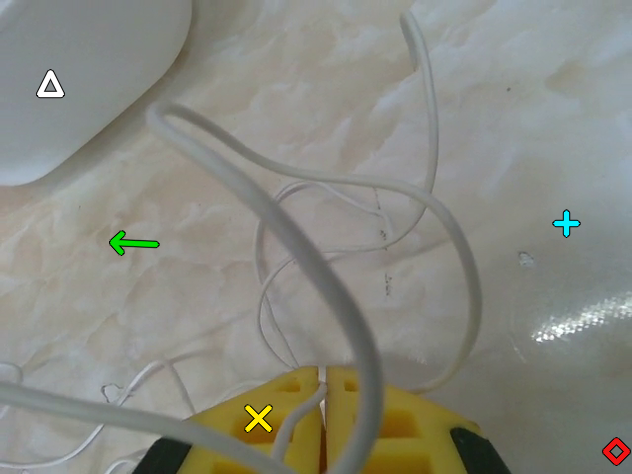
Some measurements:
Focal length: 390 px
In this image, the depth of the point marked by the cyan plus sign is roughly 4.3 in.
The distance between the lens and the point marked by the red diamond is 3.6 in.
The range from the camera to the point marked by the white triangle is 5.7 in.
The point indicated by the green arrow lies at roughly 6.6 in from the camera.
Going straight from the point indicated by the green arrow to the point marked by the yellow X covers 5.1 in.
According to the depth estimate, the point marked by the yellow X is 2.8 in from the camera.
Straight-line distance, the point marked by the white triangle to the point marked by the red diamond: 8.3 in.
